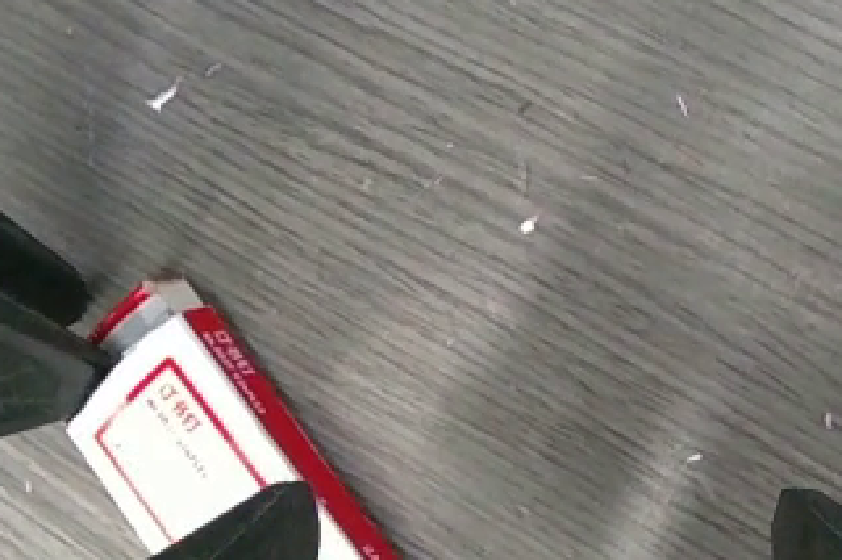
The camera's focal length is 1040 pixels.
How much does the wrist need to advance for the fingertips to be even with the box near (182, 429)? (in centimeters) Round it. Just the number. 4
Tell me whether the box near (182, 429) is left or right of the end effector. left
